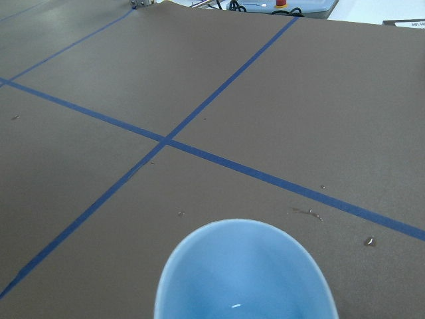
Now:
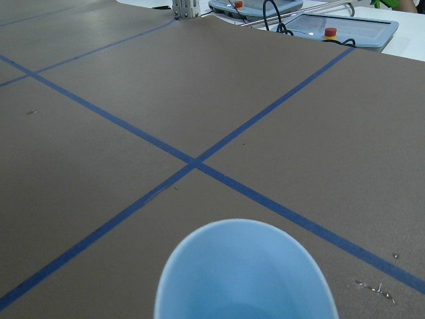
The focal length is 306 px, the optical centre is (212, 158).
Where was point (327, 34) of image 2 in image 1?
[278, 4]
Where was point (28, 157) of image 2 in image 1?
[22, 157]
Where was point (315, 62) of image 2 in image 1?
[263, 35]
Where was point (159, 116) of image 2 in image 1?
[130, 105]
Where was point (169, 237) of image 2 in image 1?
[151, 201]
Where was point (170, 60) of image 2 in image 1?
[133, 50]
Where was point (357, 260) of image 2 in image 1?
[295, 194]
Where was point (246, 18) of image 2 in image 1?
out of view
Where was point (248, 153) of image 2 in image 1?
[209, 126]
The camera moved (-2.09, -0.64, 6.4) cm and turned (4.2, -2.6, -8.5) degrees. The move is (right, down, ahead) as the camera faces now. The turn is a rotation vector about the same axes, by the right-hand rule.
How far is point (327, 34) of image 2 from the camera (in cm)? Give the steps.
Same point in image 1: (278, 4)
Lens distortion: small
Corrected for the turn = (278, 4) rotated by (-4.2, 2.6, 8.5) degrees = (310, 41)
Parallax in x = 310 - 327 = -17 px
Pixels from centre = 310 - 212 = 98 px
Depth = (focal length * move right - pixels from centre * move ahead) / parallax = (306 * (-2.09) - 98 * 6.4) / (-17) = (-639.54 - 627.2) / (-17) = -1266.74 / (-17) = 74.5 cm
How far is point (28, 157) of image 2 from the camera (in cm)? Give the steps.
Same point in image 1: (22, 157)
Lens distortion: small
Corrected for the turn = (22, 157) rotated by (-4.2, 2.6, 8.5) degrees = (41, 153)
Parallax in x = 41 - 28 = 13 px
Pixels from centre = 41 - 212 = -171 px
Depth = (focal length * move right - pixels from centre * move ahead) / parallax = (306 * (-2.09) - (-171) * 6.4) / 13 = (-639.54 - (-1094.4)) / 13 = 454.86 / 13 = 35.0 cm
